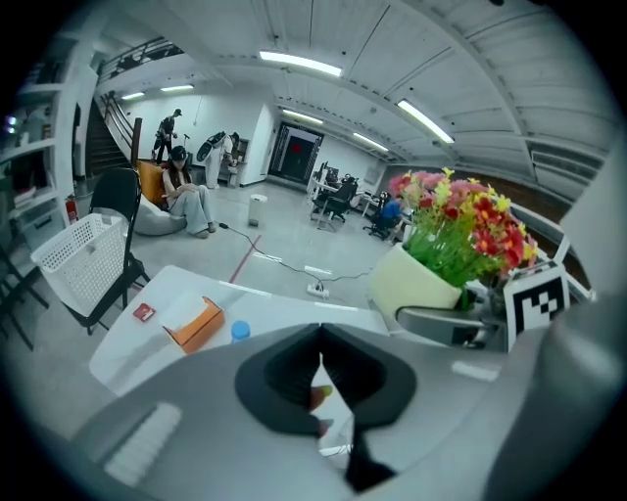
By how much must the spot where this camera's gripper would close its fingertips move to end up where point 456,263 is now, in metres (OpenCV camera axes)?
(0.145, -0.037, 0.019)

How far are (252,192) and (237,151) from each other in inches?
47.43

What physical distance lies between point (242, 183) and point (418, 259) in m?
4.46

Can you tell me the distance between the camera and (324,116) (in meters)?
3.52

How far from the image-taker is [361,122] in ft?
11.39

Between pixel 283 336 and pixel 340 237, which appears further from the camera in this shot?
pixel 340 237

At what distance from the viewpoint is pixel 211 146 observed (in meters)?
2.27

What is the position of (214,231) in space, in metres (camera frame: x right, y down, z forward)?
(-1.200, -0.208, 1.491)

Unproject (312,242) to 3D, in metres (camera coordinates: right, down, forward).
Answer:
(-0.090, -0.106, 2.135)

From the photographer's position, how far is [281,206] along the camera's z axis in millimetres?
3150

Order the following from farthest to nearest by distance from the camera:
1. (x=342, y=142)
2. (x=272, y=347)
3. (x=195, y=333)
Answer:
(x=342, y=142) → (x=195, y=333) → (x=272, y=347)

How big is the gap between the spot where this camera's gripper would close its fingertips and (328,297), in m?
1.22

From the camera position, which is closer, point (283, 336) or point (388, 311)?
point (283, 336)

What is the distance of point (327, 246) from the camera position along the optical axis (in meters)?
2.20

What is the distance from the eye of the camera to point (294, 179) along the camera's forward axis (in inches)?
207.74

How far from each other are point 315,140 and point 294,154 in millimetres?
932

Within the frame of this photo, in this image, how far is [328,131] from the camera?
437.5 cm

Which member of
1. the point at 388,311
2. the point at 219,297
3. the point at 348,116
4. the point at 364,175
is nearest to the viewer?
the point at 388,311

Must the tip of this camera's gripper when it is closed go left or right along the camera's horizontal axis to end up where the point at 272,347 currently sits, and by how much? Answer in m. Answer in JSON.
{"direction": "left", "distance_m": 0.033}

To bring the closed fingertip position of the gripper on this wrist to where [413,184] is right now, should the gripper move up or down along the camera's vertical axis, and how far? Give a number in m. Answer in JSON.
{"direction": "up", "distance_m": 0.130}

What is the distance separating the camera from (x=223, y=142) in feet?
7.92

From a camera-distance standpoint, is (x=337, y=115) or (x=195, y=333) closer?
(x=195, y=333)

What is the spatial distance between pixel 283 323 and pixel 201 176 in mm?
4358

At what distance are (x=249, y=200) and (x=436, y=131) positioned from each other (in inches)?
151.49

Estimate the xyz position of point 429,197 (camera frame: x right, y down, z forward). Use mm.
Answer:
(121, -57, 134)

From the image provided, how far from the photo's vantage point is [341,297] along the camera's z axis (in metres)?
1.32

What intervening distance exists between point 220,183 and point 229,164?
0.60m
